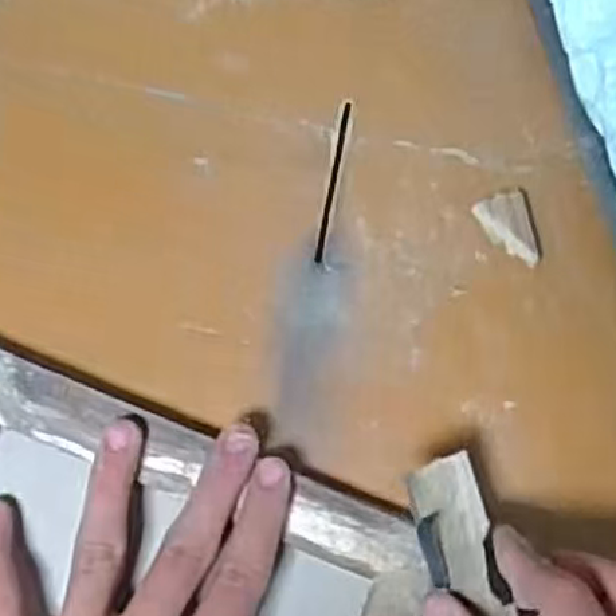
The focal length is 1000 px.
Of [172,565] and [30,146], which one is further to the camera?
[30,146]

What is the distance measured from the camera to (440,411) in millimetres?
402

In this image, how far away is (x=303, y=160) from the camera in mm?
421

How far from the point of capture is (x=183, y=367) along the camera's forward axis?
400mm

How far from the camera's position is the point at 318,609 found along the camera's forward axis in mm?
383

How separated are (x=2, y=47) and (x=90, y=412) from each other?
0.505ft

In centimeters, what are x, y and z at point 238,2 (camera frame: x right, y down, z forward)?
(-2.8, -12.6, 42.9)

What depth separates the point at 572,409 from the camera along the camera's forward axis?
0.40m

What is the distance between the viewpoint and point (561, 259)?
1.354ft

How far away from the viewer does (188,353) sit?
0.40 meters

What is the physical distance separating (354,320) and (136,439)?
99mm

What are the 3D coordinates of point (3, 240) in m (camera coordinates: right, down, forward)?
(-0.120, -0.026, 0.407)

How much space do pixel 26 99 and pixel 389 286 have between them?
0.16 meters

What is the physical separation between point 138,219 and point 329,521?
0.472 feet

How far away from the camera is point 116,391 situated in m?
0.39

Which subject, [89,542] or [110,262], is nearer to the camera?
[89,542]

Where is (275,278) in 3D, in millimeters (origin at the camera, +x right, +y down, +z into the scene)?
(-13, -12, 412)

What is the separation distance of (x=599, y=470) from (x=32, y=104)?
0.27 meters

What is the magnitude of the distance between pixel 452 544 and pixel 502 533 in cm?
1.9

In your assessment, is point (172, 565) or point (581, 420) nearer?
point (172, 565)

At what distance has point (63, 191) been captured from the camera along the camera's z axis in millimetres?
413
